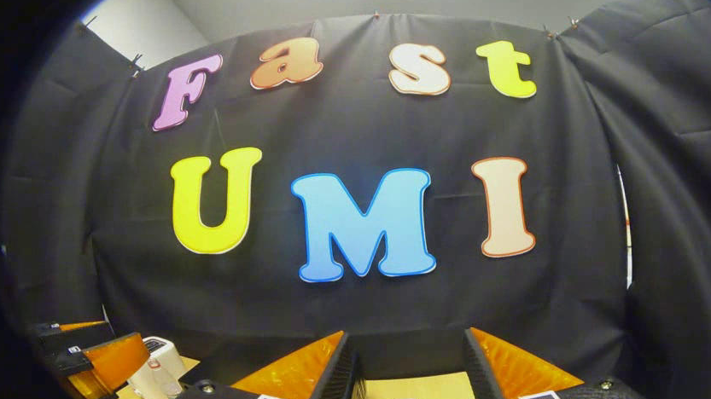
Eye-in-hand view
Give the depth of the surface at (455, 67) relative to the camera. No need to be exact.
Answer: Roughly 691 mm.
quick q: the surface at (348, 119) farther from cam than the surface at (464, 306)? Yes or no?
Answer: Yes.
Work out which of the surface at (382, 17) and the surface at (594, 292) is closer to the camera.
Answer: The surface at (594, 292).
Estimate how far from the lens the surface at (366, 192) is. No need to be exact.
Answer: Roughly 669 mm.
